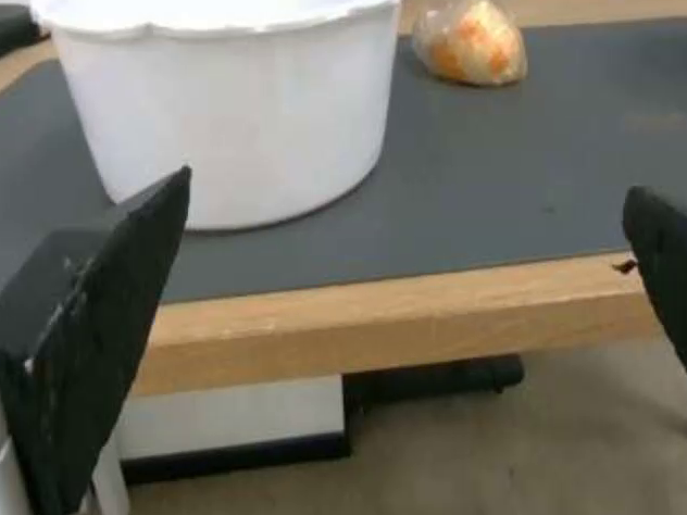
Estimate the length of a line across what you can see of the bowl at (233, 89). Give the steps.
True size ≈ 18.7 cm
Edges: (70, 97), (391, 83)
Apparent size = √((391 - 70)² + (97 - 83)²) = 321 px
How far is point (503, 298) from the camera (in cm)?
27.1
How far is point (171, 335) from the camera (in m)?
0.26
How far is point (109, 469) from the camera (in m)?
1.06
